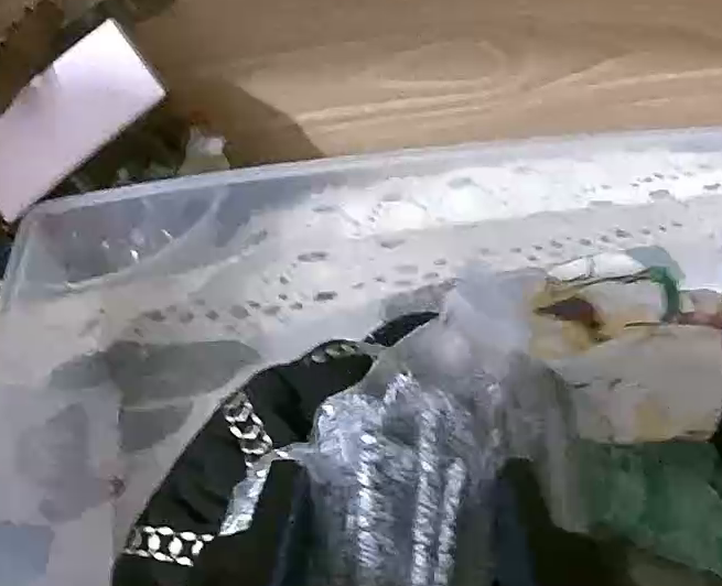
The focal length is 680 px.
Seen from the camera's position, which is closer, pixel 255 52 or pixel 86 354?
pixel 86 354

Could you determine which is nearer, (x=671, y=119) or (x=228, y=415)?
(x=228, y=415)

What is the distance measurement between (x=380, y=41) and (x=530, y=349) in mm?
211

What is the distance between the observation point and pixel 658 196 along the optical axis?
226 millimetres

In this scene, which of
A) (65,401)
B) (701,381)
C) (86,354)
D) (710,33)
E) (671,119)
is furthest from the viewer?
(671,119)

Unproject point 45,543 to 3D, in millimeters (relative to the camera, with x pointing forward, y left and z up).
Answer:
(127, 68, -53)

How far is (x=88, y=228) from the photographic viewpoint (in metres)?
0.178

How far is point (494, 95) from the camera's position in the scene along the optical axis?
0.335 m

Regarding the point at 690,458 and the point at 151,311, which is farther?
the point at 151,311

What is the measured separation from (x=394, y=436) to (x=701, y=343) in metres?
0.065

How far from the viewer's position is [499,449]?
0.120 metres

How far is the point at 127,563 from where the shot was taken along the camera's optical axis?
13.2 centimetres

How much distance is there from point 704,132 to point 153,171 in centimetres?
19.7

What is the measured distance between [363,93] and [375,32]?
31 millimetres

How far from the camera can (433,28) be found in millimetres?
303

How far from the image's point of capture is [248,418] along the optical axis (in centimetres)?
15.2

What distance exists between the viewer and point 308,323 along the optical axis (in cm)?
23.8

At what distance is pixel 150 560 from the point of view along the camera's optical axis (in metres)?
0.132

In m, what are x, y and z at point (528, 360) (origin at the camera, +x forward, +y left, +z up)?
(0.130, -0.033, -0.013)

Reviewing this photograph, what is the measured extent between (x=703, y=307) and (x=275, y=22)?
0.728 ft

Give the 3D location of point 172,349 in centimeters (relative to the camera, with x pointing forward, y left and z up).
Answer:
(22.6, 6.5, -1.9)

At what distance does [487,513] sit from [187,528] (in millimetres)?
65

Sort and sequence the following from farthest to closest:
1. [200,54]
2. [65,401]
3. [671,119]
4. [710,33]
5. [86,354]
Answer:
[671,119]
[710,33]
[200,54]
[86,354]
[65,401]
